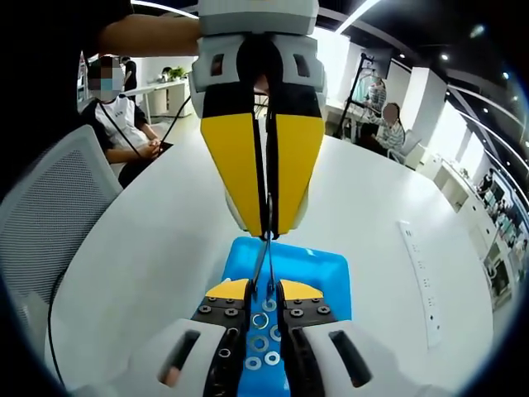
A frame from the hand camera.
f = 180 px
1. Does the camera see the washers at <261, 323> from a shorter distance than pixel <259, 169>?
nope
2. whats closer to the camera pixel <144, 249> or pixel <317, 184>
pixel <144, 249>
3. Estimate how far from the lens pixel <295, 132> is.
65 mm
4. Tell me the distance from the camera to pixel <158, 230>.
213 mm
5. How far off is pixel <268, 329> from whoever took this picture?
146 mm
6. How far is it from the washers at <261, 323> over to pixel <158, 230>?
182 mm
7. Could you work out the distance between pixel <144, 249> and pixel <259, 169>?
215 mm
